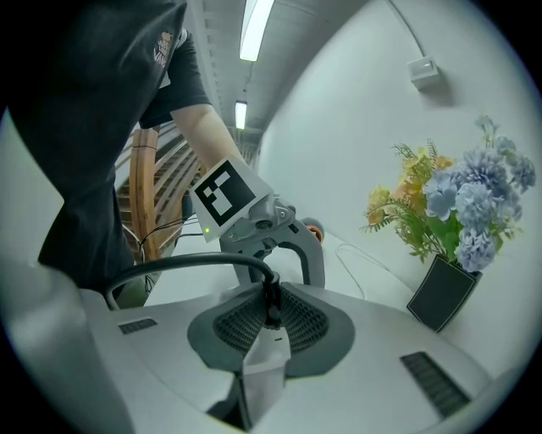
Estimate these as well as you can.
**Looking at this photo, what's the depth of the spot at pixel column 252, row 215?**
13.0 cm

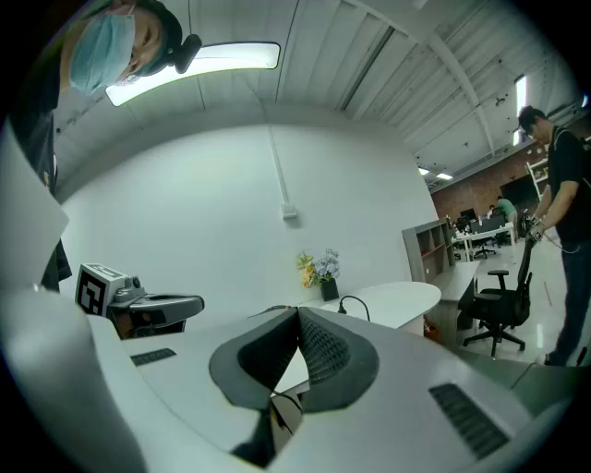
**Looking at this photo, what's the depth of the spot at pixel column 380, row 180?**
121.3 cm

